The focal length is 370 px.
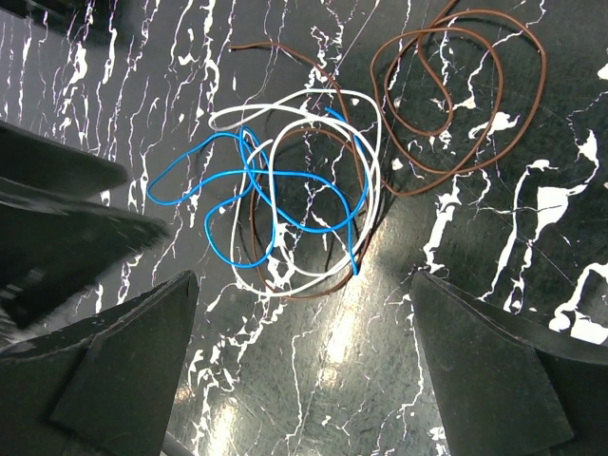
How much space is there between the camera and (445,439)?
0.20m

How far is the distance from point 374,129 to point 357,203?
45mm

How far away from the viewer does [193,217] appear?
29.9 cm

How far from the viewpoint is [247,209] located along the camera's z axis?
27.1cm

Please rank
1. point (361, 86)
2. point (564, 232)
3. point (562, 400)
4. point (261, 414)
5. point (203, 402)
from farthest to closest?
point (203, 402), point (261, 414), point (361, 86), point (564, 232), point (562, 400)

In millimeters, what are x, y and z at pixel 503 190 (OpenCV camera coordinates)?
(99, -21, 188)

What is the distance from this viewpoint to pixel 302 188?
0.25m

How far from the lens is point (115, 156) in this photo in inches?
13.87

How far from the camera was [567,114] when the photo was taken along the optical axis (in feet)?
0.57

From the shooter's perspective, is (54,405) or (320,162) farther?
(320,162)

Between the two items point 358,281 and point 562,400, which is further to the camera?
point 358,281

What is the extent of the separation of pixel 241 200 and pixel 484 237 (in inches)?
6.46

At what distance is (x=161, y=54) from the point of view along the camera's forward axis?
12.60 inches

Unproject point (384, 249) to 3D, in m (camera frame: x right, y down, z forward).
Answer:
(0.045, 0.010, 0.219)

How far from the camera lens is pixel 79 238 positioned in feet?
0.55

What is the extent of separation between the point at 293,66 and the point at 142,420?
227 millimetres

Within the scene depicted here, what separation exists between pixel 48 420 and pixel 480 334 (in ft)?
0.30

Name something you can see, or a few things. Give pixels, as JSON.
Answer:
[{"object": "brown cable", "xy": [446, 93]}]
